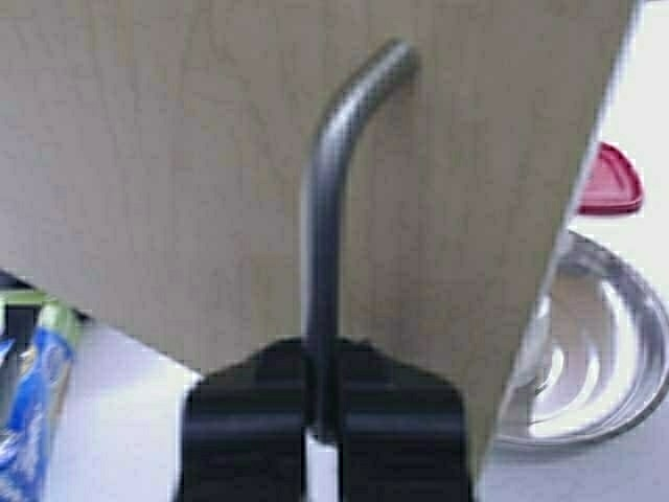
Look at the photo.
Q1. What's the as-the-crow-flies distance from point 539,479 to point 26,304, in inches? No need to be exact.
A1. About 20 in.

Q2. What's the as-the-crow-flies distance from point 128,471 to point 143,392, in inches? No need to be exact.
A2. About 3 in.

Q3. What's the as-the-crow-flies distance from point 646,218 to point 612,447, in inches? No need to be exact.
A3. About 14 in.

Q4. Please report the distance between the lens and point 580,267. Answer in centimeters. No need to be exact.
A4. About 73 cm.

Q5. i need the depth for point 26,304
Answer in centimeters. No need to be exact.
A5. About 67 cm.

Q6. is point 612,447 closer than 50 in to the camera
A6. Yes.

